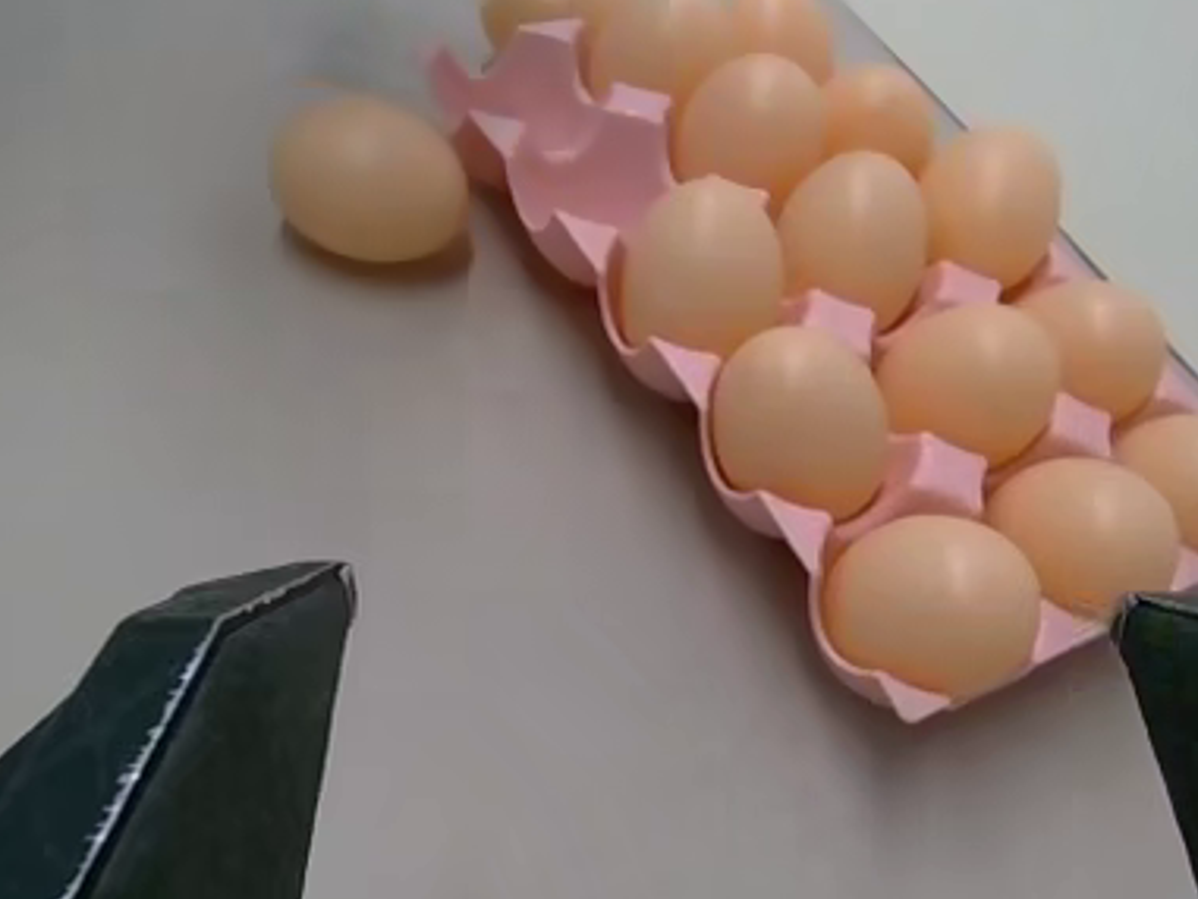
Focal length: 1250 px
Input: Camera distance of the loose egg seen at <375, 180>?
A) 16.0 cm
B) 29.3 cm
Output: B
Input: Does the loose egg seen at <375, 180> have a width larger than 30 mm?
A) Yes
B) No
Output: A
